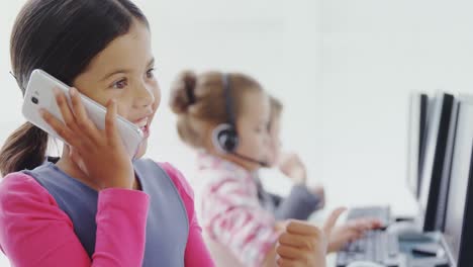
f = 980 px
Question: Check whether the width of the headset ear cup is under 11 centimetres. Yes or no?
Answer: yes

Question: Measure the straight-line distance from the black headset at [229, 127] to the headset ear cup at [225, 139]. Reply in plain English.
Answer: The Euclidean distance from the black headset at [229, 127] to the headset ear cup at [225, 139] measures 3 centimetres.

Question: So how far away from us is the black headset in this picture? Reply in plain English.
Answer: The camera is separated from the black headset by 207 centimetres.

